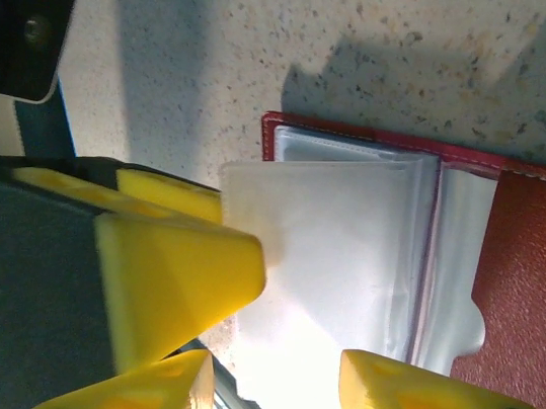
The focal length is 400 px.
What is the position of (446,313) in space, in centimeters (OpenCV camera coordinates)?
(5.3, 3.4, 12.1)

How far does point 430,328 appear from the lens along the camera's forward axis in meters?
0.127

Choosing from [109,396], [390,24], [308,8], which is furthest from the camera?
[308,8]

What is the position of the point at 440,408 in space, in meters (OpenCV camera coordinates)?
(0.030, 0.036, 0.069)

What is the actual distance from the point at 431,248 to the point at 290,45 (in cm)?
9.3

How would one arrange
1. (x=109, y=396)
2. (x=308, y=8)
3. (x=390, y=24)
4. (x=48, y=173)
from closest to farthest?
(x=109, y=396) → (x=48, y=173) → (x=390, y=24) → (x=308, y=8)

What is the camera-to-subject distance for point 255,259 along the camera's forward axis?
9.7 centimetres

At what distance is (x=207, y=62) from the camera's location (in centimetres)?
21.1

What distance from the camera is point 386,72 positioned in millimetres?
125

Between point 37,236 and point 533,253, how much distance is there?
0.112m

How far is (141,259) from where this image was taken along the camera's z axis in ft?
0.259

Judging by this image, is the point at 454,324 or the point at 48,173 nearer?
the point at 48,173

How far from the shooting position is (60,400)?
0.214 ft

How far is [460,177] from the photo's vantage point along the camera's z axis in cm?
11.2

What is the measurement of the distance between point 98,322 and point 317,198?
7.1 cm

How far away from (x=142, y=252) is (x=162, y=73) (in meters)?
0.210

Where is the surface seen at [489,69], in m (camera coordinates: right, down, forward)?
(0.054, -0.034, 0.100)

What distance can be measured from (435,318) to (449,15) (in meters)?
0.087

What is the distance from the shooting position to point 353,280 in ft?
0.433

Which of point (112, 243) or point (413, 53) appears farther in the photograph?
point (413, 53)

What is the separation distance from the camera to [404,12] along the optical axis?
11.6cm

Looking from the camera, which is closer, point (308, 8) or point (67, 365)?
point (67, 365)

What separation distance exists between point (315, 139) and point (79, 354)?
0.105 meters
